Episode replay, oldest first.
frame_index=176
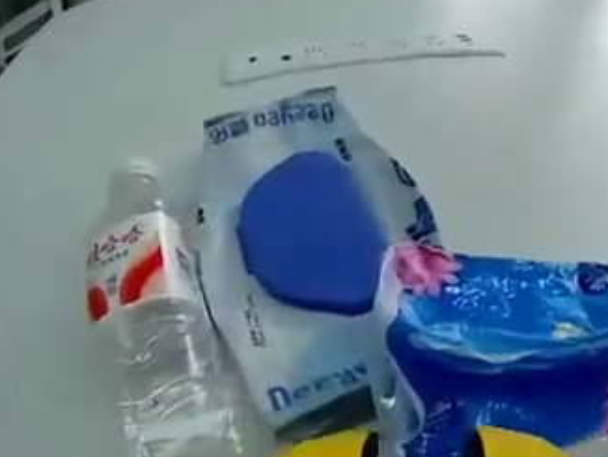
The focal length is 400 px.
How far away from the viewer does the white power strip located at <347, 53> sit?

Approx. 0.358 meters.

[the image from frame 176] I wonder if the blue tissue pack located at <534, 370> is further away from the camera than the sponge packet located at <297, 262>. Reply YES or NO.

NO.

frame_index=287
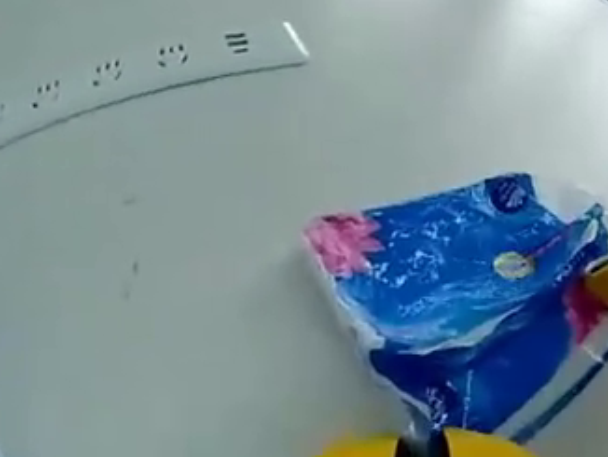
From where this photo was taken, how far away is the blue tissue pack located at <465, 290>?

Approx. 0.132 meters.

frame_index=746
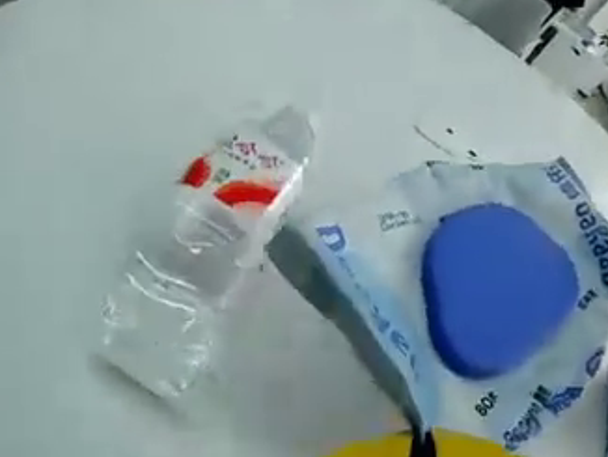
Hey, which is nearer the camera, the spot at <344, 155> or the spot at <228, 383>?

The spot at <228, 383>.

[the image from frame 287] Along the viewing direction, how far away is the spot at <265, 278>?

Approx. 0.144 meters.

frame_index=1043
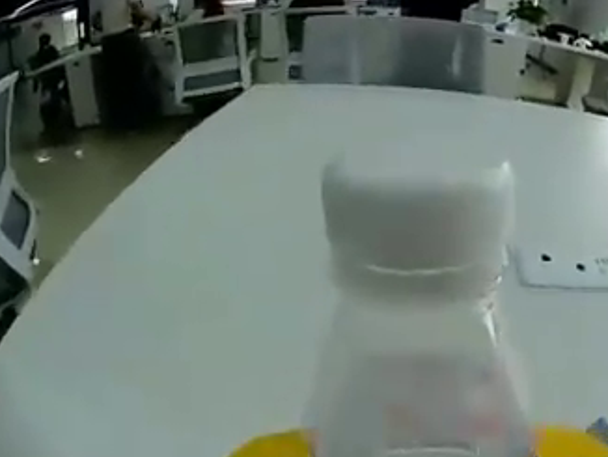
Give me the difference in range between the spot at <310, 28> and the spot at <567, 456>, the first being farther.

Approx. 0.783 meters.

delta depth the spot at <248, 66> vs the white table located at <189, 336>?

Approx. 1.990 meters.

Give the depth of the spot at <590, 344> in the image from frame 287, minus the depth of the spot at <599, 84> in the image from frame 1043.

-2.344 meters.

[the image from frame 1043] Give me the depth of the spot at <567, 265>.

Approx. 0.282 meters.

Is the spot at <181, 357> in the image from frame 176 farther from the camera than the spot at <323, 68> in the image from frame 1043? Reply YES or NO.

NO.

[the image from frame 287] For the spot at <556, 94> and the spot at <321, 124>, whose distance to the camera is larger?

The spot at <556, 94>.

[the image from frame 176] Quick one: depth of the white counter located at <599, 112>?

Approx. 0.291 meters.

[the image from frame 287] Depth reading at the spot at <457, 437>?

Approx. 0.094 meters.

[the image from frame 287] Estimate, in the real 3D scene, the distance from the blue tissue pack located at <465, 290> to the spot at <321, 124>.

Approx. 0.109 meters.

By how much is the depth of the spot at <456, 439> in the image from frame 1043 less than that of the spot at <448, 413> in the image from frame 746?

0.059 meters.

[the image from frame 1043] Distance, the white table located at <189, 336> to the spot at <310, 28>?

Approx. 0.798 meters.

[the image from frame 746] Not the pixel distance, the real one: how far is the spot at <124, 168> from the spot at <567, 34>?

Approx. 3.036 meters.

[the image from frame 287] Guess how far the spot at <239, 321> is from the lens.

Approx. 0.134 meters.

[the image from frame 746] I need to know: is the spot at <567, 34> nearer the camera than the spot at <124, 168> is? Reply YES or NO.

NO.

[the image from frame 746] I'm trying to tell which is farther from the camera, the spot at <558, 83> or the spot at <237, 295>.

The spot at <558, 83>.

